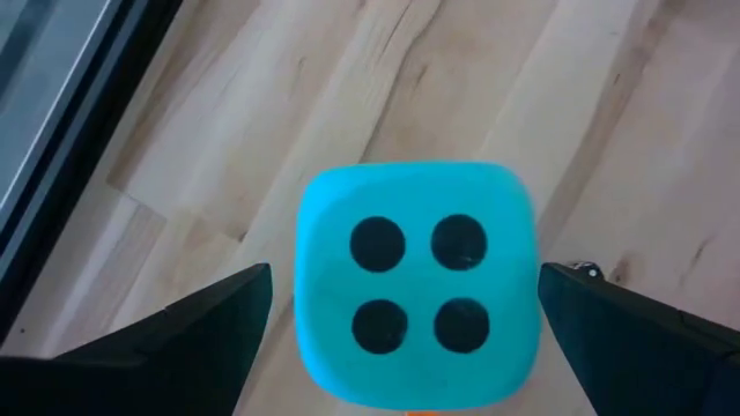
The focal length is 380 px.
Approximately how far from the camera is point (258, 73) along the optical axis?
0.670 feet

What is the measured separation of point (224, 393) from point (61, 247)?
0.650 feet

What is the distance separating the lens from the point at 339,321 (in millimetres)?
117

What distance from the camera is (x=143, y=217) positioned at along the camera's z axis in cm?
20.8

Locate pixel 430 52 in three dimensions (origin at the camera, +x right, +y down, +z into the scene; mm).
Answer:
(30, -84, 196)

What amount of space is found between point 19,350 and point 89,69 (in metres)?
0.165

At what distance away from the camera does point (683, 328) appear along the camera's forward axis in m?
0.066

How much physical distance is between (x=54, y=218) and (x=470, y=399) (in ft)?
0.770

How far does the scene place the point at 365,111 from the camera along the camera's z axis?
199 mm

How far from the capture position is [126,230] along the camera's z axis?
0.209 m

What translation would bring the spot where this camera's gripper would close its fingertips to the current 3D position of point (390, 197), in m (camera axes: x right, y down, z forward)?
(-0.005, -0.024, 0.008)

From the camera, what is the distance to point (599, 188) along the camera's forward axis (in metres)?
0.187

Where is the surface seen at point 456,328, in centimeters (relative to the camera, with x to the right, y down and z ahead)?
(2.5, 3.6, 11.4)

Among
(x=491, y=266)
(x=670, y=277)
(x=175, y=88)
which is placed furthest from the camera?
(x=175, y=88)

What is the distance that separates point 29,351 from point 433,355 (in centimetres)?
24.0

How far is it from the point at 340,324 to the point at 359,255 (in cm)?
2.2

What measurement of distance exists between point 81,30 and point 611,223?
1.016 feet

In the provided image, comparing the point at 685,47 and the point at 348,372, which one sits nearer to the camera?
the point at 348,372

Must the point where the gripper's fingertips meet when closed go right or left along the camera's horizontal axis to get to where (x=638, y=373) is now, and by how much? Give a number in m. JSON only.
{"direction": "right", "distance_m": 0.041}

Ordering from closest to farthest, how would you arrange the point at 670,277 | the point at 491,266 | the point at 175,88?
1. the point at 491,266
2. the point at 670,277
3. the point at 175,88

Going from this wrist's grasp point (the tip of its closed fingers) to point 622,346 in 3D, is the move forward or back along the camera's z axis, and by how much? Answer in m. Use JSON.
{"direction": "back", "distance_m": 0.034}

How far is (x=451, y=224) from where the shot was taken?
115mm

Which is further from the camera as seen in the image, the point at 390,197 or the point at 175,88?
the point at 175,88

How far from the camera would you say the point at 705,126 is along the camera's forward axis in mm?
183

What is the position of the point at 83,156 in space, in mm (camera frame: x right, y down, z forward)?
(-160, -30, 205)

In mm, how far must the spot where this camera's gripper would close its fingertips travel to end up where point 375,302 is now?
15

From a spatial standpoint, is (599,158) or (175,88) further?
(175,88)
